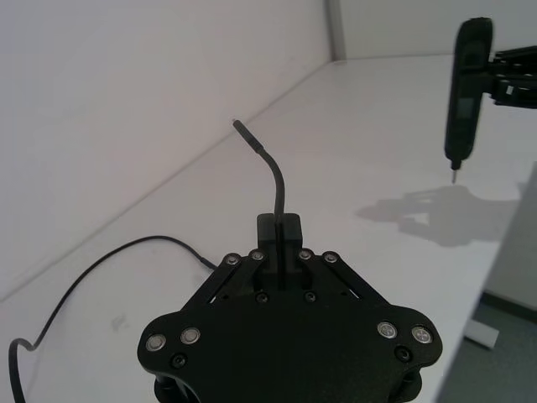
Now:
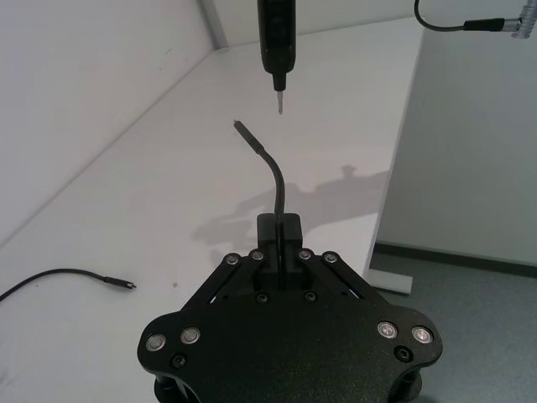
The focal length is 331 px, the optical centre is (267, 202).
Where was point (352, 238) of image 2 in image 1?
[456, 277]
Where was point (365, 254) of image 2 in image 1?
[468, 297]
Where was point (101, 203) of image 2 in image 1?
[211, 191]
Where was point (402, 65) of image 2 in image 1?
out of view
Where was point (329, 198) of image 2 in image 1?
[435, 230]
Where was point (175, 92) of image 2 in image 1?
[288, 98]
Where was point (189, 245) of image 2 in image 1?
hidden
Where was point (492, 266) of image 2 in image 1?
out of view
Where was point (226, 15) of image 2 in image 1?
[350, 28]
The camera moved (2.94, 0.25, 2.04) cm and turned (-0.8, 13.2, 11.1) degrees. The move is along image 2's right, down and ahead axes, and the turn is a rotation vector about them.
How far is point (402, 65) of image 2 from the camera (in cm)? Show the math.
Same point in image 1: out of view, so can't triangulate
Depth by eye ≈ 53.6 cm
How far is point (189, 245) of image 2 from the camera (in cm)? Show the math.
Same point in image 1: hidden, so can't triangulate
Depth by eye ≈ 36.3 cm
